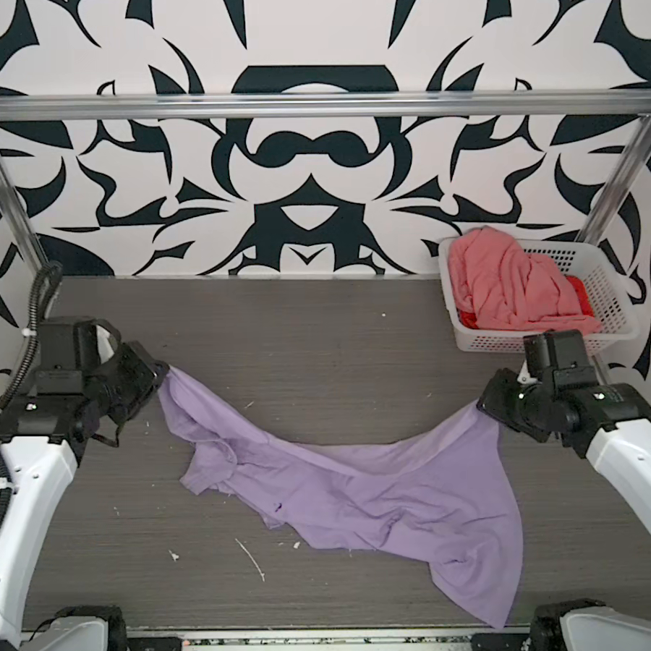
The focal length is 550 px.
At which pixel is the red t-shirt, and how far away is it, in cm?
(466, 319), 112.8 cm
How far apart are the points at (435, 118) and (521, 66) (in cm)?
15.6
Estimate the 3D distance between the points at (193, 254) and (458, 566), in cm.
81.4
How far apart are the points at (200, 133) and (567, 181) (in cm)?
72.9
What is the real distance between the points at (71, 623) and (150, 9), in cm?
86.5
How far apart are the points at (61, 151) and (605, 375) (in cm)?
117.1
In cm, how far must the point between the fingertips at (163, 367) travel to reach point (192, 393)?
6.5
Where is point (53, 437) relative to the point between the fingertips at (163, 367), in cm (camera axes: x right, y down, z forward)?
-4.3, 5.1, -27.9
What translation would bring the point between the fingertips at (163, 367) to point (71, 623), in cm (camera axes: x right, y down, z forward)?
-6.3, 27.8, -18.3
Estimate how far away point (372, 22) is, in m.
0.867
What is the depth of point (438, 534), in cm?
85.4
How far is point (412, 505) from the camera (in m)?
0.907
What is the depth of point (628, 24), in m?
0.879
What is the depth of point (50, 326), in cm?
58.1
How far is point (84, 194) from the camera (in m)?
1.113
